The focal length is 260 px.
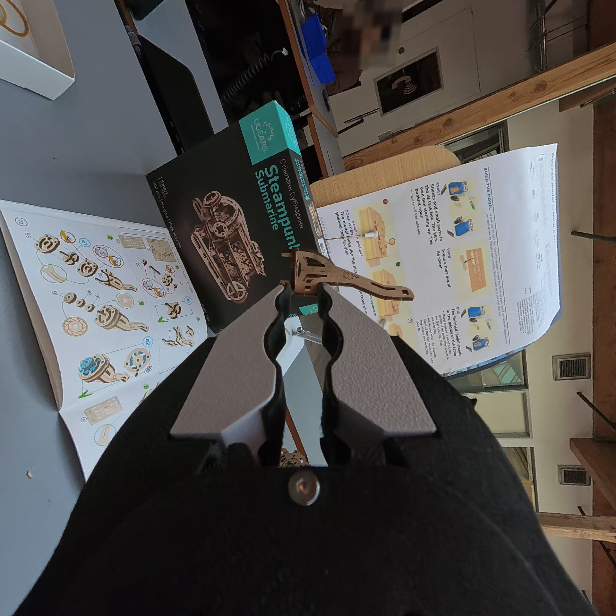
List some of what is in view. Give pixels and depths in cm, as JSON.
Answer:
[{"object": "kit box", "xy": [233, 213], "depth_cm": 27.1}, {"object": "printed instruction sheet", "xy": [466, 250], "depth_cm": 36.3}, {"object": "open instruction booklet", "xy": [83, 300], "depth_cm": 20.1}]

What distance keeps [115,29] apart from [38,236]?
0.286 m

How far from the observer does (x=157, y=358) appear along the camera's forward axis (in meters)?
0.248

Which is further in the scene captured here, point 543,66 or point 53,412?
point 543,66

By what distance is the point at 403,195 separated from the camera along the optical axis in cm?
34.5

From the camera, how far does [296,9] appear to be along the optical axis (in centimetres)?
145.7

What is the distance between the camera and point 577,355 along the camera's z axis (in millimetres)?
3651

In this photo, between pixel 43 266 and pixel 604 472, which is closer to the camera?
pixel 43 266

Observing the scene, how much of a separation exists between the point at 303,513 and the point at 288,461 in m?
0.349

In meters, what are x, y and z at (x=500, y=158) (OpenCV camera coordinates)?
(0.254, -0.197, 0.340)

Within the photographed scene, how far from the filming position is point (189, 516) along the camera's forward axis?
4.6cm

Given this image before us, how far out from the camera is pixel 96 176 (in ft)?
0.797

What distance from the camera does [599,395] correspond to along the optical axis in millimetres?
3738

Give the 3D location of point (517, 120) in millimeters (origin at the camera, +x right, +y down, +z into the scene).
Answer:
(2389, -2144, 2950)

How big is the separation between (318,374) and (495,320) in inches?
83.57

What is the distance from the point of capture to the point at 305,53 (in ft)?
4.800

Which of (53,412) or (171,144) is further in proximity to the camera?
(171,144)

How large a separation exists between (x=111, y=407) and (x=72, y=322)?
75 mm
